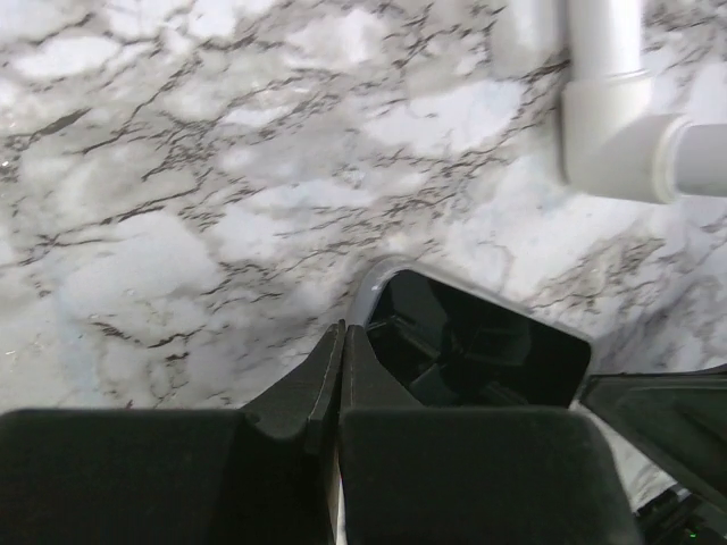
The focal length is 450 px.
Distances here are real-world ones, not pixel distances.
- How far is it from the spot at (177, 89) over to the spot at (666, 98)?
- roughly 237 mm
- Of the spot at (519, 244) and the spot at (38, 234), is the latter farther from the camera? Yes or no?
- no
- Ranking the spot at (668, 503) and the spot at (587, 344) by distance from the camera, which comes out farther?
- the spot at (668, 503)
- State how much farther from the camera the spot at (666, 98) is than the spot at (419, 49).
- roughly 72 mm
